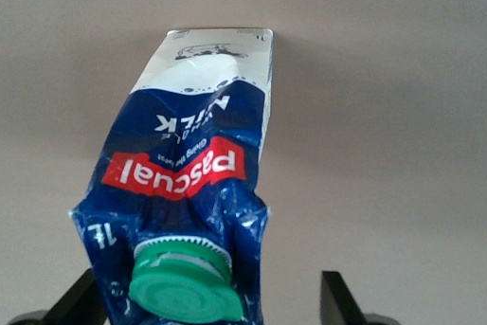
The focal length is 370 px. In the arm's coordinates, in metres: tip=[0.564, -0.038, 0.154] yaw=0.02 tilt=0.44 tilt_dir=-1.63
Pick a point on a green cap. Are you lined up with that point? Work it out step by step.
Green cap: pixel (181, 278)
Spot straight below the gripper: (233, 118)
Error right in the image ≈ -0.004 m
Error up in the image ≈ 0.055 m, after correcting for the viewing angle (in raw pixels, the point is below the landing spot)
Image right, in the arm's axes = (cos(yaw), sin(yaw)) = (cos(0.02), sin(0.02)) = (1.000, 0.020)
Image up, in the arm's axes = (-sin(yaw), cos(yaw)) = (-0.020, 1.000)
Move = error right * image right + error up * image up = -0.004 * (1.000, 0.020) + 0.055 * (-0.020, 1.000) = (-0.005, 0.055) m
Goal = tip + move = (0.564, -0.038) + (-0.005, 0.055) = (0.559, 0.017) m
Distance to move = sqrt((-0.005)^2 + 0.055^2) = 0.055 m
Lined up (within 0.02 m)? 0.055 >= 0.02, so no
